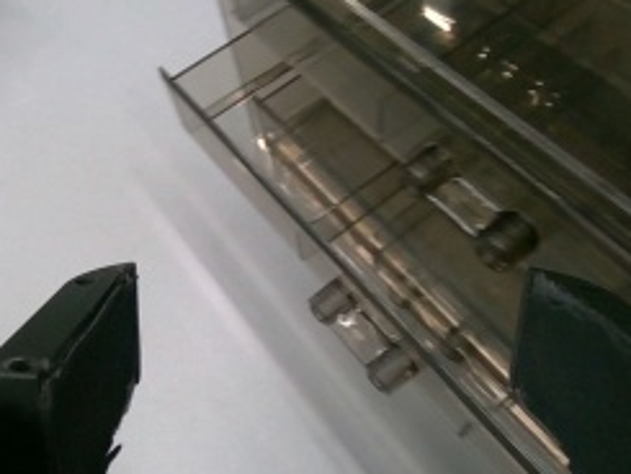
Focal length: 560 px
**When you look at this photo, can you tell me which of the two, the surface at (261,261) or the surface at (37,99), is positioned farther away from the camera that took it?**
The surface at (37,99)

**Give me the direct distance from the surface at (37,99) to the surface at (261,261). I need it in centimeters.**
16.5 cm

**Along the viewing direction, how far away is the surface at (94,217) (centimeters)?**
25.1 cm

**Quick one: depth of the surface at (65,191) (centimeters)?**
26.0 cm

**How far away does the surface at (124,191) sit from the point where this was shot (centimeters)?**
25.6 cm

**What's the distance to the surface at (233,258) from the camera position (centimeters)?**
23.3 cm

